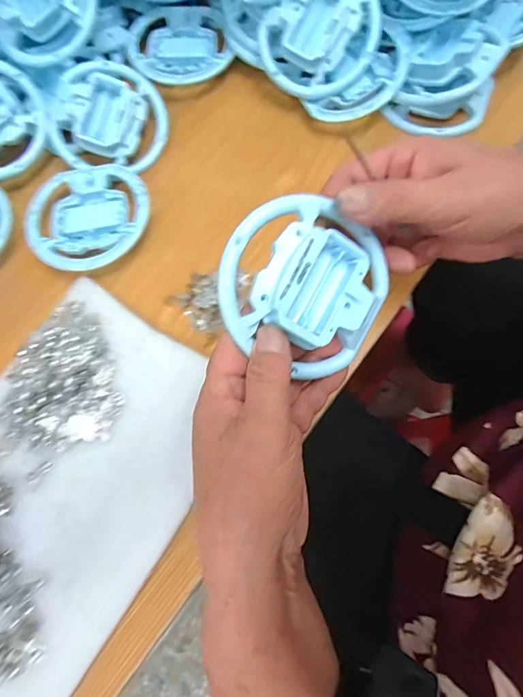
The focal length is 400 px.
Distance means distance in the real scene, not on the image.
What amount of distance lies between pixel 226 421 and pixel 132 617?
6.77 inches

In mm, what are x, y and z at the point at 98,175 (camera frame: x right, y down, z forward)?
(-147, -156, 363)

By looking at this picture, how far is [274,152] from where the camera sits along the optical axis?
38.9 cm

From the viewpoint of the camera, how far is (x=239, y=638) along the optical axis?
0.588 feet

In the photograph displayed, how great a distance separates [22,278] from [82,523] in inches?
8.91

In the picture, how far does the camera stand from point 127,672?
26.4 centimetres

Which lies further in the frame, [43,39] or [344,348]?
[43,39]

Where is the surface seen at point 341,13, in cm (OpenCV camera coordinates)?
(6.7, -28.2, 34.0)

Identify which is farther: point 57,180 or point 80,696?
point 57,180

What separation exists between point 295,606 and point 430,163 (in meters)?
0.248

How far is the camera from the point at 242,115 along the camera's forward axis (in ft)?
1.298

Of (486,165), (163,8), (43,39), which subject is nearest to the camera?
(486,165)

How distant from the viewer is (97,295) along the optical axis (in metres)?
0.338

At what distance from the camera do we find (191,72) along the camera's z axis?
1.299ft

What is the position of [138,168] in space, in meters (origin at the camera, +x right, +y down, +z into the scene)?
(-0.112, -0.165, 0.370)

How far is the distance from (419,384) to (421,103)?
614 millimetres

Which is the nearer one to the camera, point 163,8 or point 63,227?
point 63,227

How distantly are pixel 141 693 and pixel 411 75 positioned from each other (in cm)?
125.9

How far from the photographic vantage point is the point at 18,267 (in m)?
0.371

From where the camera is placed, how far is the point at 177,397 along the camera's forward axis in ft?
0.999

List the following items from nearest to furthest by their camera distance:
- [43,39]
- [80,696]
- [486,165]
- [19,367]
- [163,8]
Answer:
[486,165] < [80,696] < [19,367] < [43,39] < [163,8]

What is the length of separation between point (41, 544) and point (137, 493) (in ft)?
0.244

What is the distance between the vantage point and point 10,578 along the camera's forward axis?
0.914 feet
